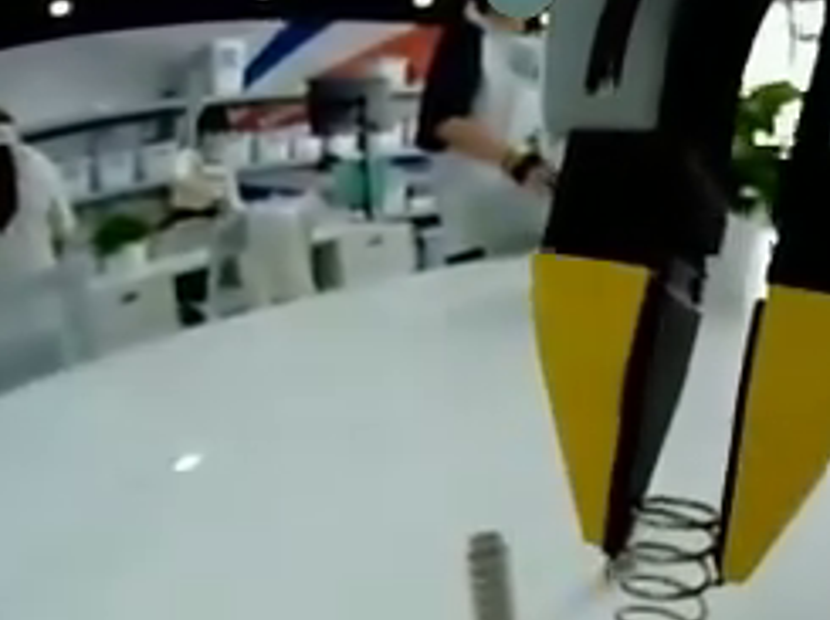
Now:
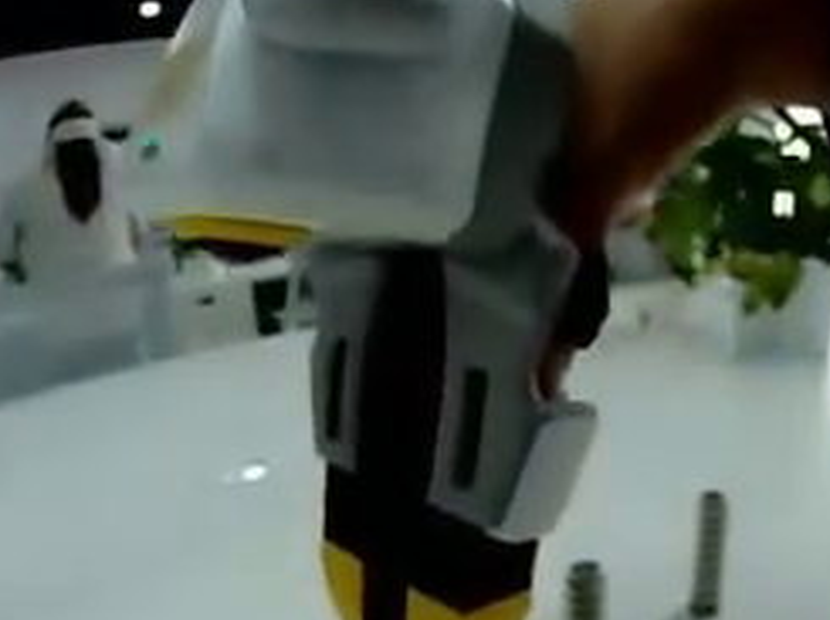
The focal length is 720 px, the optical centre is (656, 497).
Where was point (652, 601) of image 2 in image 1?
[563, 569]
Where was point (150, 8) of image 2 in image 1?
[60, 7]
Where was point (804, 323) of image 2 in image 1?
[725, 276]
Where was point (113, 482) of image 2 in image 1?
[40, 492]
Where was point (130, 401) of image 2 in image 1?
[55, 407]
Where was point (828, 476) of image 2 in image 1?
hidden
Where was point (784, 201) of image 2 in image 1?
hidden
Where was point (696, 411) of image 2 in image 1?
hidden
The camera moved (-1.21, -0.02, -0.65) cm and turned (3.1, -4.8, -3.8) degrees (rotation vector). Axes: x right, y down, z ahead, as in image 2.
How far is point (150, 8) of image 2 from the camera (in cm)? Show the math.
In image 1: (60, 7)
Lens distortion: too large to triangulate
Estimated depth: about 290.3 cm
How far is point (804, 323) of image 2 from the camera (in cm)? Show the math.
In image 1: (725, 276)
Lens distortion: small
Without the rotation = (725, 276) rotated by (-3.1, 4.8, 3.8) degrees = (798, 323)
Disparity in x = 798 - 804 = -6 px, too small to triangulate
Estimated depth: about 86.9 cm
